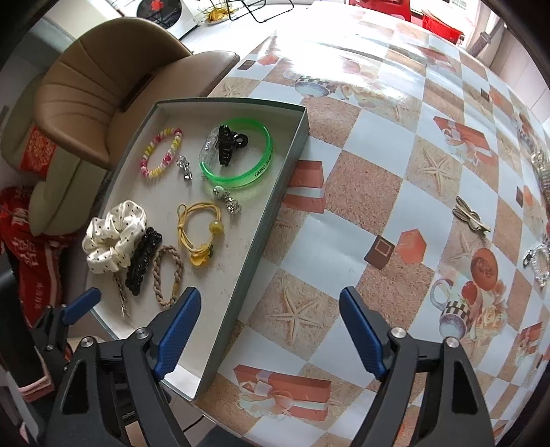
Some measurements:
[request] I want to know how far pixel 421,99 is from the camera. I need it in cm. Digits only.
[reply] 16.9
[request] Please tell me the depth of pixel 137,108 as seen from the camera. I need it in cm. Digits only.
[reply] 46.9
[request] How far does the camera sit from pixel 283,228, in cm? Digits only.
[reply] 18.5
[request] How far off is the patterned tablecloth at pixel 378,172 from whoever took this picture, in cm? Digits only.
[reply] 17.2
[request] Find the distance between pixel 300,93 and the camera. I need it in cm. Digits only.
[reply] 20.5
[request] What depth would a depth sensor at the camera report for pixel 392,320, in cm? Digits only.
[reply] 14.9
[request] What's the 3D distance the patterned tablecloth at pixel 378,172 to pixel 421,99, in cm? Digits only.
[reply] 13.8
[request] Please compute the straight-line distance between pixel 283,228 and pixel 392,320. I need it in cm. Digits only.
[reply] 12.8
